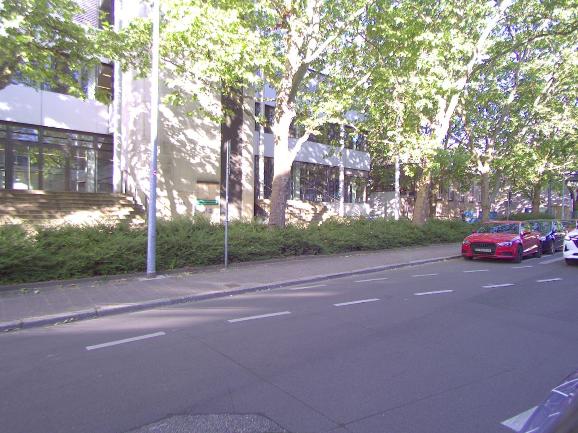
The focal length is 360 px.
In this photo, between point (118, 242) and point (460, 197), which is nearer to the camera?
point (118, 242)

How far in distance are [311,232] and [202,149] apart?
759 centimetres

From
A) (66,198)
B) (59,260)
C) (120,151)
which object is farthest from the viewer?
(120,151)

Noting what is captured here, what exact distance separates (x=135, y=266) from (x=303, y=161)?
22770mm

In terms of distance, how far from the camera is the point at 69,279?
22.9 ft

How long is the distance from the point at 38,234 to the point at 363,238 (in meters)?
10.3

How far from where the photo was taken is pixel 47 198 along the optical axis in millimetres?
13473

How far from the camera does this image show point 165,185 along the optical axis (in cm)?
1646

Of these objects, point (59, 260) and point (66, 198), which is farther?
point (66, 198)

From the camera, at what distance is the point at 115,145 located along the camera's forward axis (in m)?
15.9

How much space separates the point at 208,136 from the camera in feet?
58.8

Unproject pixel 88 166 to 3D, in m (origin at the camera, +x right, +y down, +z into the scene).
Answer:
(-11.12, -2.69, 19.47)

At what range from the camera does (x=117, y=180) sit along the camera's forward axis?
15923 mm

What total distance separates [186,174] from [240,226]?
7.12 m

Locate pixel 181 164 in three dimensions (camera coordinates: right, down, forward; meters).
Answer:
(-5.13, -2.40, 16.96)

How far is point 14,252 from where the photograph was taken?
6.66 m

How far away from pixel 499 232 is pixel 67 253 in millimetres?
13167

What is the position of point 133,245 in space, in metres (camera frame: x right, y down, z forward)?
(-3.69, 0.66, 8.38)

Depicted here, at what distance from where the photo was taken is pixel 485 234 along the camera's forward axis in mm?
12862

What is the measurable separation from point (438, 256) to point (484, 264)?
1.78m

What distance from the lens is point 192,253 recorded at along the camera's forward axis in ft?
29.7

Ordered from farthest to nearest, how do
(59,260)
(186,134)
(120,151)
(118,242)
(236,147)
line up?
(236,147) > (186,134) > (120,151) > (118,242) > (59,260)
